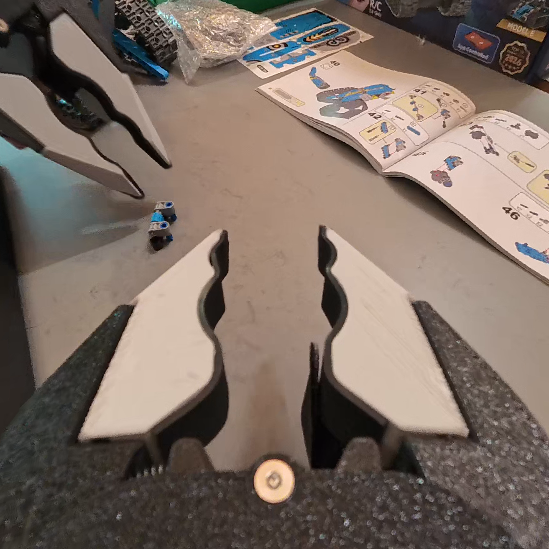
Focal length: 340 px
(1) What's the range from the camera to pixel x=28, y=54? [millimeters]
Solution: Roughly 202 millimeters.
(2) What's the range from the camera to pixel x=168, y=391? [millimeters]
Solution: Roughly 70 millimeters.
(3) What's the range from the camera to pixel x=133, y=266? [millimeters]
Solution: Roughly 243 millimeters.
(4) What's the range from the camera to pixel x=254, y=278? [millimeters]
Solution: Roughly 232 millimeters.
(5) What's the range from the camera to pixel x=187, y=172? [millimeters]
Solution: Roughly 297 millimeters.
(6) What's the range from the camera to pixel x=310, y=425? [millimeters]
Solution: Roughly 177 millimeters.
